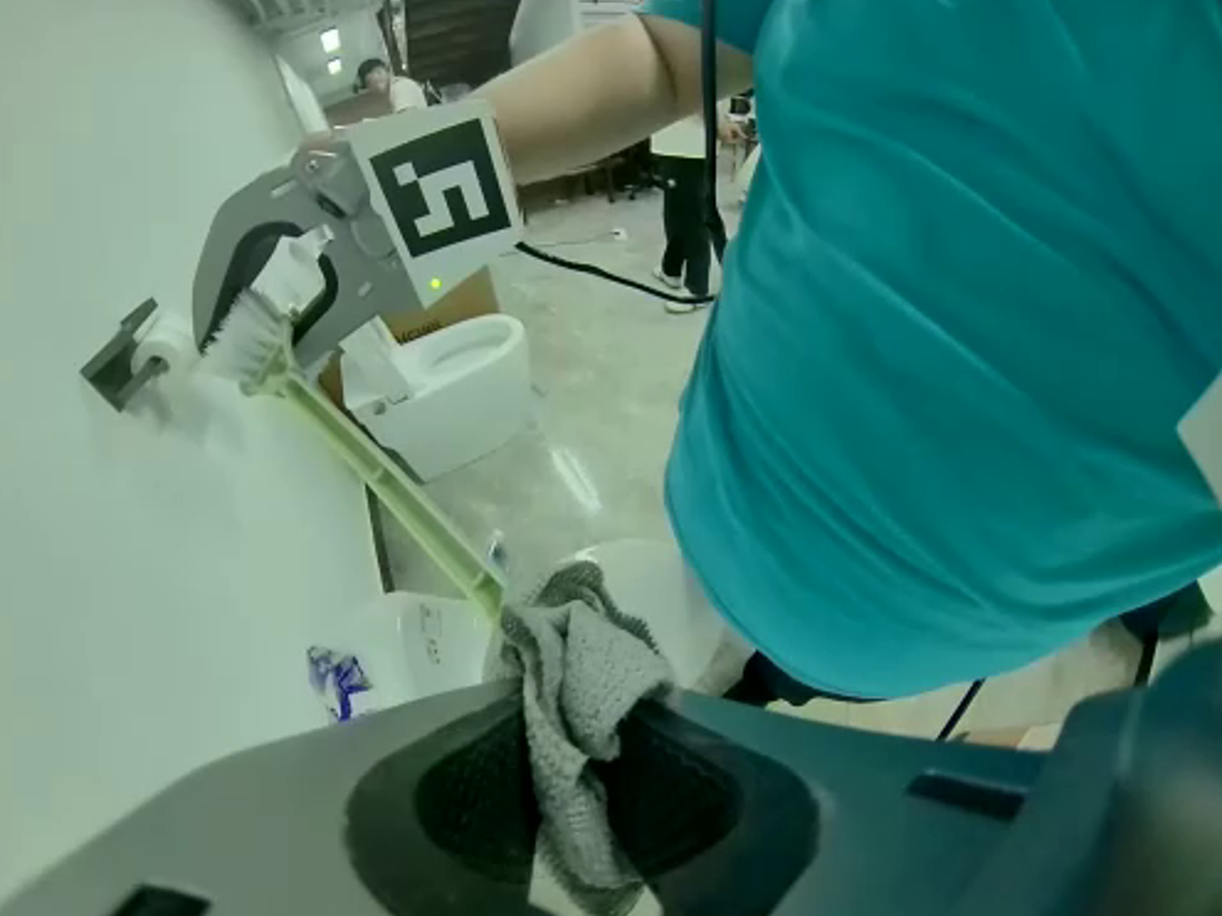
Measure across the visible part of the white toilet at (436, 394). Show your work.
True span ≈ 56.2 cm
Endpoints: (433, 333), (442, 473)
Span in the image = √((442 − 433)² + (473 − 333)²) = 140 px
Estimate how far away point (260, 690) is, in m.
0.488
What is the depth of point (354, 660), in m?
0.490
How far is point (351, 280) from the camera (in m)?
0.178
